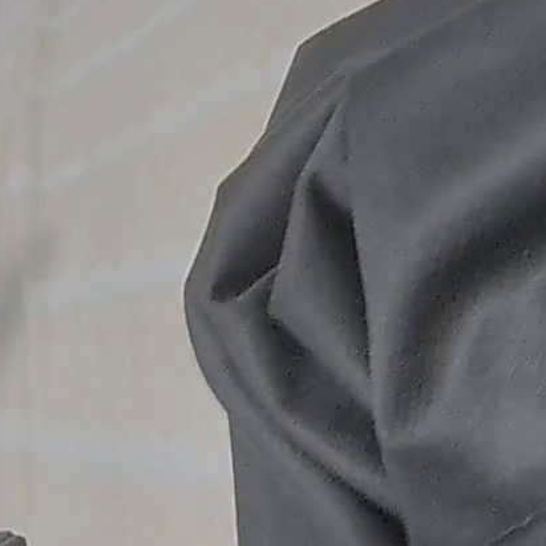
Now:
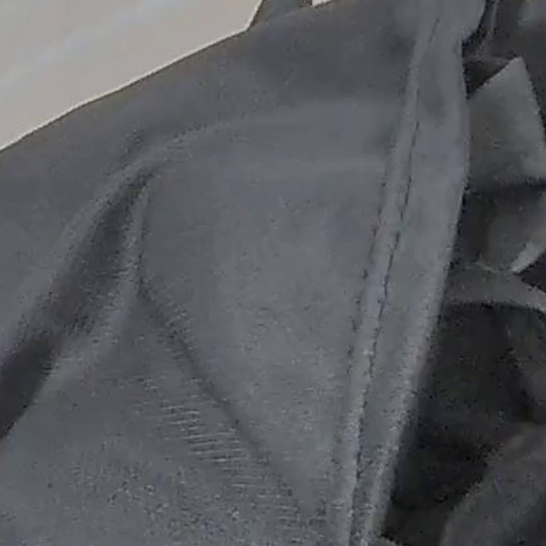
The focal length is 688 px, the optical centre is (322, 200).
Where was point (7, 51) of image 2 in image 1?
out of view
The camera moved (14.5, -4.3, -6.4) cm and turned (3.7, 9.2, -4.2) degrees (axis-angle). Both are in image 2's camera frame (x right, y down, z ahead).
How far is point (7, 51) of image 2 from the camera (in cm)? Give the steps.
Same point in image 1: out of view, so can't triangulate
Estimated depth ≈ 37.8 cm
